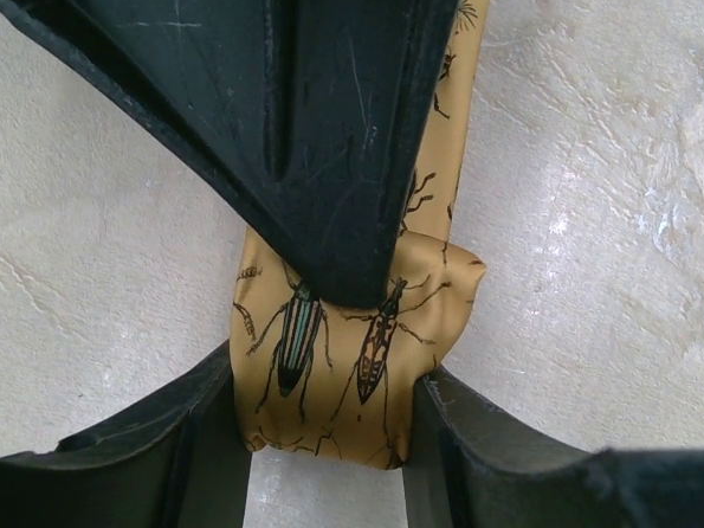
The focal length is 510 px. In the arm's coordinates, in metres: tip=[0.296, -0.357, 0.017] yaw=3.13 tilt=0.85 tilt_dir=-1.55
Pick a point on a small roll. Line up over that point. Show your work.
Small roll: at (343, 361)
Where the gripper would land: (329, 339)
Error right in the image ≈ 0.006 m
Error up in the image ≈ 0.001 m
Image right, in the arm's axes = (cos(yaw), sin(yaw)) = (cos(3.13), sin(3.13)) = (-1.000, 0.012)
Image up, in the arm's axes = (-sin(yaw), cos(yaw)) = (-0.012, -1.000)
Move = error right × image right + error up × image up = 0.006 × (-1.000, 0.012) + 0.001 × (-0.012, -1.000) = (-0.006, -0.001) m
Target = tip + move = (0.296, -0.357) + (-0.006, -0.001) = (0.290, -0.358) m
Length of the move = √((-0.006)² + (-0.001)²) = 0.006 m
Lined up already (within 0.02 m)? 0.006 < 0.02, so yes
